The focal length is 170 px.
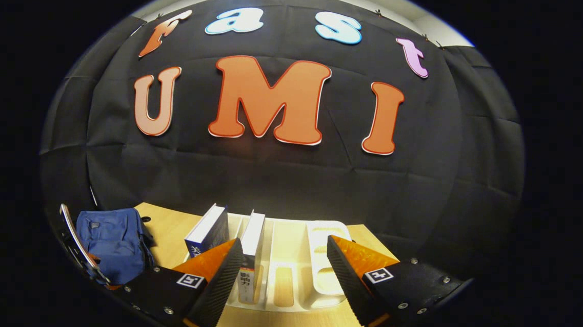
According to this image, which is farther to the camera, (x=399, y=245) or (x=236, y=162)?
(x=399, y=245)

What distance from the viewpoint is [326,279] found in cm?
22.0

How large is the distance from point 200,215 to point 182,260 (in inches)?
11.60

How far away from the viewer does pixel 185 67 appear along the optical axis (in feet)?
1.24

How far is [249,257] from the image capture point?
182 mm

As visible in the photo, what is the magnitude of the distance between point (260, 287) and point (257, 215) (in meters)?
0.23

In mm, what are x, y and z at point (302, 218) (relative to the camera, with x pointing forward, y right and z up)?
(627, 48, -252)

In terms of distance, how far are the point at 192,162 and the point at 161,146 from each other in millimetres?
160

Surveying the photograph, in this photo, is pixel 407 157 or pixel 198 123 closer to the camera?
pixel 198 123

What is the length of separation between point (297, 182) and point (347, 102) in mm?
350

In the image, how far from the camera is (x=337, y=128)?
0.50 metres

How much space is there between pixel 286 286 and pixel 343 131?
1.764 feet

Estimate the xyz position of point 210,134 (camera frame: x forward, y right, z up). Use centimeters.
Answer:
(47.0, -25.6, 10.8)

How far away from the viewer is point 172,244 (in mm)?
364

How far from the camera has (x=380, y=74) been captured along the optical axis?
0.43 meters

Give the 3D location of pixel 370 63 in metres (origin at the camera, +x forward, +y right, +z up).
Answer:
(0.418, 0.286, 0.398)

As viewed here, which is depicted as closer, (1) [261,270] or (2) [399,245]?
(1) [261,270]

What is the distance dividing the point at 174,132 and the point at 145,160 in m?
0.21

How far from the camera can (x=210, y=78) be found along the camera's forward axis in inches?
15.89

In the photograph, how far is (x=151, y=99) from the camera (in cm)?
39.9

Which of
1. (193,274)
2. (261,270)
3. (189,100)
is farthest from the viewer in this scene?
(189,100)

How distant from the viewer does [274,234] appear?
0.37 m

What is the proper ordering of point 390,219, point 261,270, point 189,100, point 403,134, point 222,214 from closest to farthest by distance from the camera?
1. point 222,214
2. point 261,270
3. point 189,100
4. point 403,134
5. point 390,219
